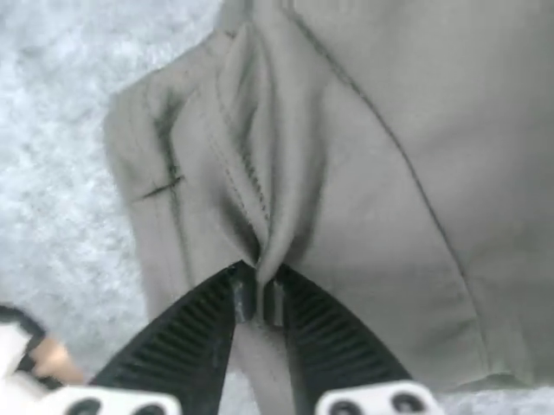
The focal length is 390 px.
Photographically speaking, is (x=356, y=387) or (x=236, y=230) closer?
(x=356, y=387)

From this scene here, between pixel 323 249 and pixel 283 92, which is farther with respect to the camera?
pixel 323 249

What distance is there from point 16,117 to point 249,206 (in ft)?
0.248

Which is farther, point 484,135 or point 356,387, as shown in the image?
point 484,135

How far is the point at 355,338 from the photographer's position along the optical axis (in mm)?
95

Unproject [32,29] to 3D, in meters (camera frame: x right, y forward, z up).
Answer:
(-0.068, 0.105, 0.048)

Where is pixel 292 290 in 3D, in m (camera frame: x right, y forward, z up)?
(0.002, 0.116, -0.025)

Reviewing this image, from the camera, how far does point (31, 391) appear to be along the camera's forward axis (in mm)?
161

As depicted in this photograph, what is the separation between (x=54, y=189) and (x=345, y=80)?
101 millimetres

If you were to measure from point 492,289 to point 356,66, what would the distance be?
0.083 metres

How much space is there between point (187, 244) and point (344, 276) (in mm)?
53

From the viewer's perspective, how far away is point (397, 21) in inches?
3.67

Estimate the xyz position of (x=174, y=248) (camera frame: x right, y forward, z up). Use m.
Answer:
(-0.037, 0.130, -0.014)

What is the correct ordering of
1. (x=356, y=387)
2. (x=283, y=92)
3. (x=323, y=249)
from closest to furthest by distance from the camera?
1. (x=356, y=387)
2. (x=283, y=92)
3. (x=323, y=249)

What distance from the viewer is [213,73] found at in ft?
0.337

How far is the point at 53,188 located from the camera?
0.130 meters

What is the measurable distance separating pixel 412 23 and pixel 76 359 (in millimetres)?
183

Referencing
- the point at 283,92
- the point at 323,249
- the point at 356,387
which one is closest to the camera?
the point at 356,387

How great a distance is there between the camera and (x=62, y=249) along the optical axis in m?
0.143

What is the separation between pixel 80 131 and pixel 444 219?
11.3 centimetres

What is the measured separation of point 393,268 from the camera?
126mm

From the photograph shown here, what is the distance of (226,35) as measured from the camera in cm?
9.9

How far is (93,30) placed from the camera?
0.341ft
